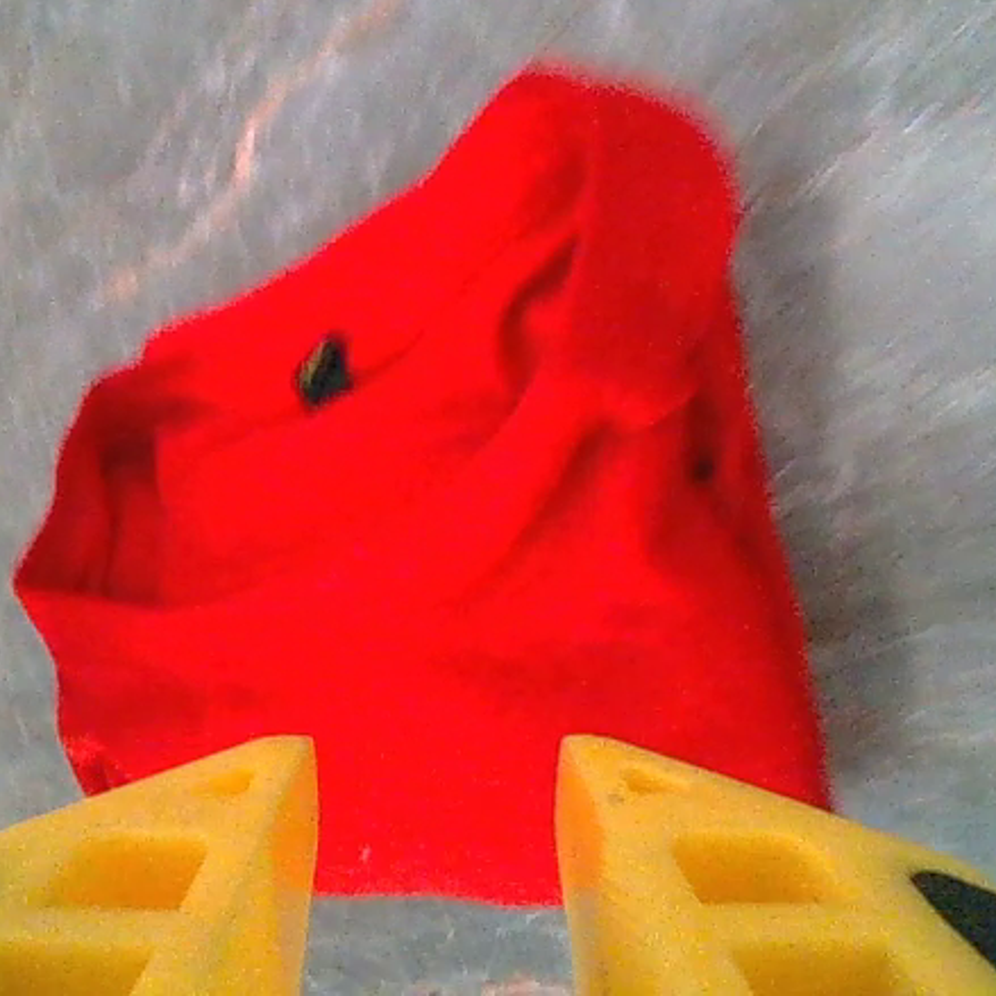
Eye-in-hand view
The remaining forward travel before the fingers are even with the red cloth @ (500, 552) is 69 mm.
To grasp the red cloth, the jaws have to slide right.
